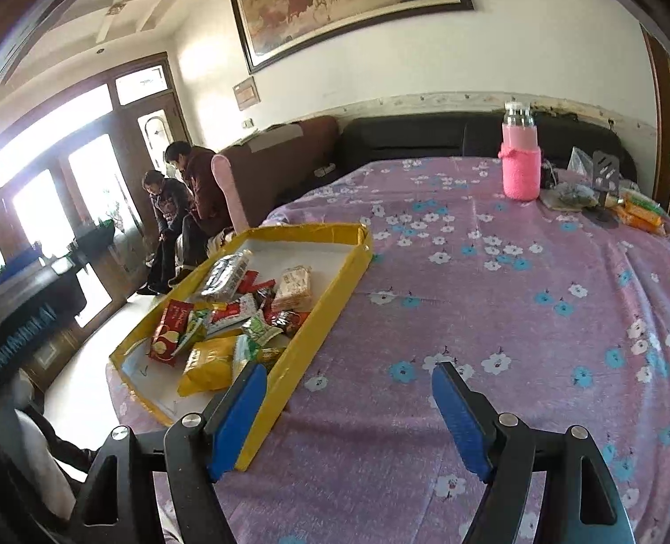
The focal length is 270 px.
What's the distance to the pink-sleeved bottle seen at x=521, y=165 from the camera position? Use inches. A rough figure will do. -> The camera is 15 in from the pink-sleeved bottle seen at x=521, y=165.
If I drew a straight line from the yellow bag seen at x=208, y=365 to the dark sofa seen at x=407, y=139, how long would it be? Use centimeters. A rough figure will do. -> Around 163 cm, point to point.
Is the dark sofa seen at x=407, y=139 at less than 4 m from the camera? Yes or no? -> yes
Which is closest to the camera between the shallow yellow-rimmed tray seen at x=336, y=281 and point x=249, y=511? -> Point x=249, y=511 is the nearer one.
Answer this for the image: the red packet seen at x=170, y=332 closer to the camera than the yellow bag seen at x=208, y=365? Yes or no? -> no
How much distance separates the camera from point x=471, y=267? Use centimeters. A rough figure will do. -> Around 30 cm.
